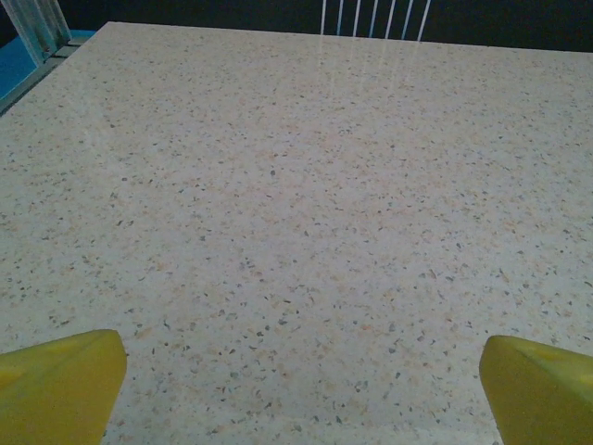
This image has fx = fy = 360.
depth gap the blue strip at pixel (28, 65) vs the surface at (117, 249) - 189 millimeters.
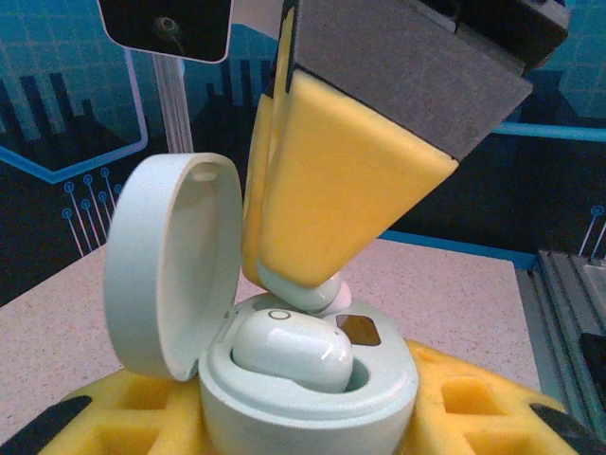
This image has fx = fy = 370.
depth gap the surface at (35, 338) vs the open charging case at pixel (312, 403) - 420 millimeters.
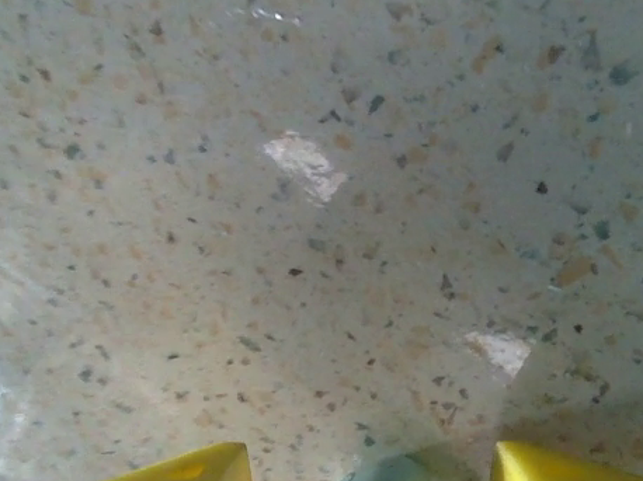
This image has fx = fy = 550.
depth gap the surface at (325, 306) vs the surface at (572, 187) - 23 millimeters.
